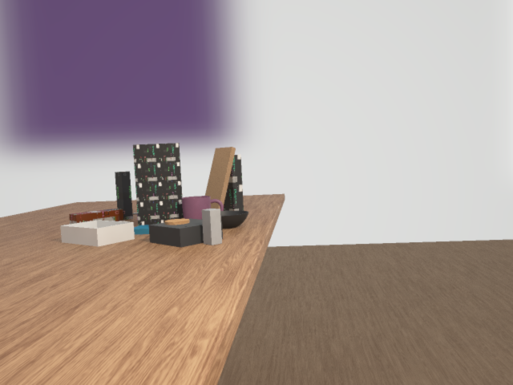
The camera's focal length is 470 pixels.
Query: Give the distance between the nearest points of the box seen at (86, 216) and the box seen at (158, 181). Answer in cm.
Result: 11 cm.
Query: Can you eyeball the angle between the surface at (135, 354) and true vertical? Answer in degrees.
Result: 90°.
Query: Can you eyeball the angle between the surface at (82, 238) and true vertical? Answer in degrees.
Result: 0°.
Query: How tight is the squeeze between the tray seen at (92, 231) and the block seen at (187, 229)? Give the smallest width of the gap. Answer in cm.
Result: 7 cm.
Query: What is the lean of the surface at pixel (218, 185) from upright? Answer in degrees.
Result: 19°.
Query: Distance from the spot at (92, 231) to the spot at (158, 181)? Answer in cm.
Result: 31 cm.
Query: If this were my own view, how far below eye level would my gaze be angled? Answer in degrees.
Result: 4°.
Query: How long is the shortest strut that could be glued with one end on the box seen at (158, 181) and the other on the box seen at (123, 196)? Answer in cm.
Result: 15 cm.
